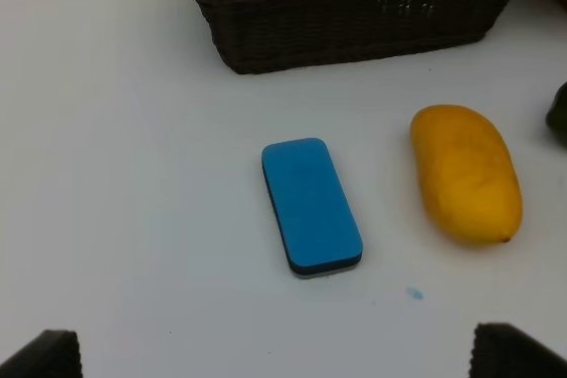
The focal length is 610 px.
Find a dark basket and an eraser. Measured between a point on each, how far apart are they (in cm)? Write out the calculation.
Dark basket: at (352, 24), depth: about 48.8 cm
Eraser: at (311, 206), depth: about 41.6 cm
Difference across the image: about 14.8 cm
Depth difference = 48.8 - 41.6 = 7.2 cm
Straight-line distance = sqrt(difference across the image^2 + depth difference^2) = sqrt(14.8^2 + 7.2^2) = 16.5 cm
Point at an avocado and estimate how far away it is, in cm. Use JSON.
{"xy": [563, 116], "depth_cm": 43.8}
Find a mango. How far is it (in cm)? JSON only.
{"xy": [464, 174], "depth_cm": 38.7}
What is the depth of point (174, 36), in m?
0.551
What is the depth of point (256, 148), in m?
0.470
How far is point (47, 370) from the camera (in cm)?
9.8
